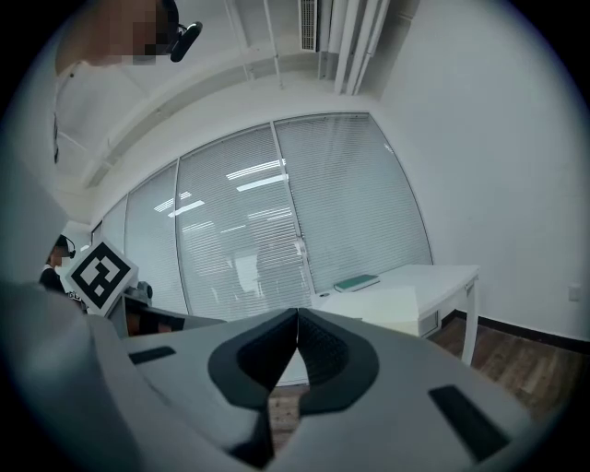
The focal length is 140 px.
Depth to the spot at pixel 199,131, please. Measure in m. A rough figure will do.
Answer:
approx. 1.26 m
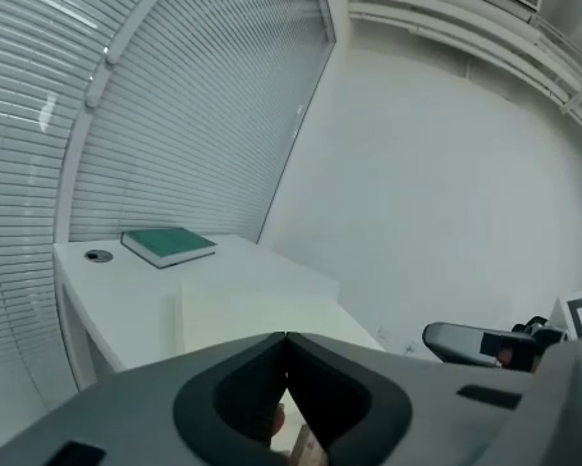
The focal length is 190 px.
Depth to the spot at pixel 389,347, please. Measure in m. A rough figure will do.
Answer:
approx. 1.26 m
